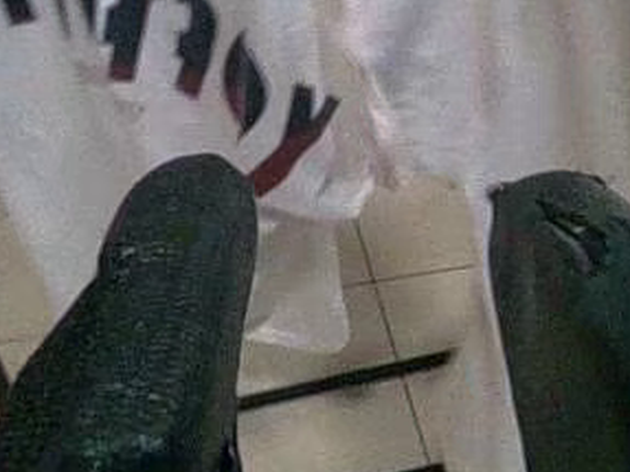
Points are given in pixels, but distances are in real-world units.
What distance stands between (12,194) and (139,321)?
704 millimetres

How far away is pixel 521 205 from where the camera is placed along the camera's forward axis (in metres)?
0.09

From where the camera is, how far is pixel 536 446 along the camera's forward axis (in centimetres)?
8.7

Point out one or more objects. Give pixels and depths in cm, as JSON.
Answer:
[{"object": "shirt", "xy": [137, 29], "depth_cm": 57.4}]

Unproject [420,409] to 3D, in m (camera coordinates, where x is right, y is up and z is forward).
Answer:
(0.122, -0.198, 1.065)

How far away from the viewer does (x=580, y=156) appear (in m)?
0.47

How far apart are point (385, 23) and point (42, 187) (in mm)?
364

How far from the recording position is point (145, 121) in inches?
24.55

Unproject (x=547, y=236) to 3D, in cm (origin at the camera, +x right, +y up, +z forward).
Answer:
(2.2, 0.0, 8.6)

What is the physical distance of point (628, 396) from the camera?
0.226 feet

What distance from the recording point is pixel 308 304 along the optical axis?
675 millimetres

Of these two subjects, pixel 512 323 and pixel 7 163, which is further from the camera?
pixel 7 163

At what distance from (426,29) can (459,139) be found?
0.07m

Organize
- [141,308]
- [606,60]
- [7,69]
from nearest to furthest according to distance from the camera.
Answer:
1. [141,308]
2. [606,60]
3. [7,69]

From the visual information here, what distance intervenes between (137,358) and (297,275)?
1.928 feet

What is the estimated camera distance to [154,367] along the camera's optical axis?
67 millimetres

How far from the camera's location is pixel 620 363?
0.07 meters
